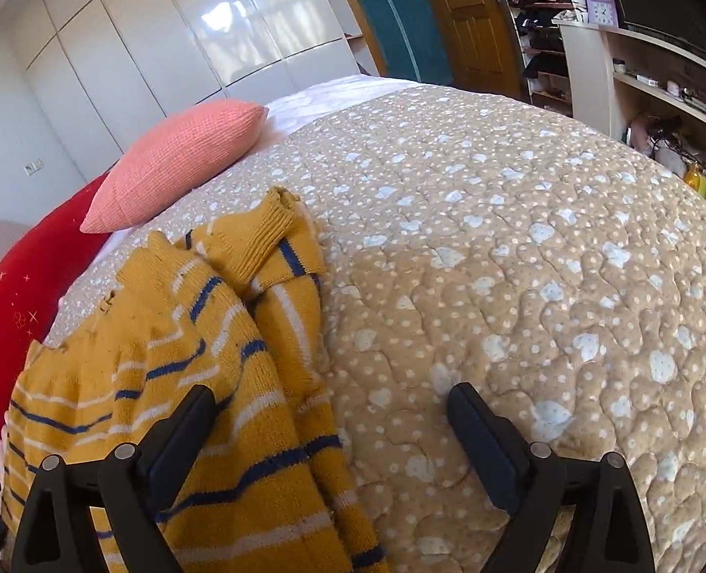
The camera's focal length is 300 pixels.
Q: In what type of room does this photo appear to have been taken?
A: A bedroom.
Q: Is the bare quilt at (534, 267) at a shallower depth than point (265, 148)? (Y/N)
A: Y.
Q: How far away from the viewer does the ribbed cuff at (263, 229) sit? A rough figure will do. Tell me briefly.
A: Depth: 137 mm.
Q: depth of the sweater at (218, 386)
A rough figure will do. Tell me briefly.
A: Somewhere near 110 mm.
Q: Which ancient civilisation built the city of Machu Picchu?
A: Machu Picchu was built by the Inca civilisation in the fifteenth century.
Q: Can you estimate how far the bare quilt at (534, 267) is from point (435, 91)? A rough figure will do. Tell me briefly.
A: It's about 421 mm.
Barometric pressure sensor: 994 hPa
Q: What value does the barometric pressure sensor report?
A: 994 hPa.
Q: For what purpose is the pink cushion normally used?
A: It is normally used to support the head or body comfortably while resting.
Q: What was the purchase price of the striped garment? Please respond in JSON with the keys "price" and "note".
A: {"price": null, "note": "The purchase price cannot be determined from the photo."}
